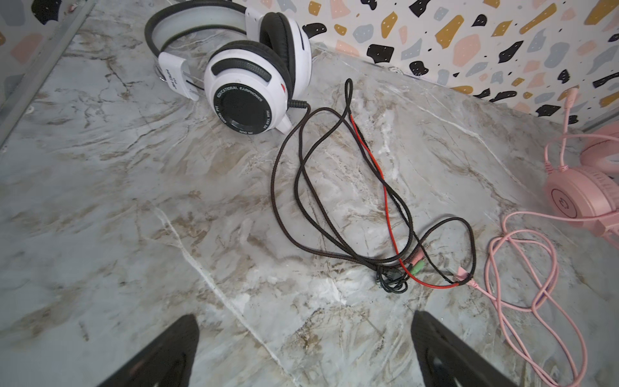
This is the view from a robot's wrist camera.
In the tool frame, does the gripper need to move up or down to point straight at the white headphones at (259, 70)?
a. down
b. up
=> b. up
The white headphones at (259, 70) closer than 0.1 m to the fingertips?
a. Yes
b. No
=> b. No
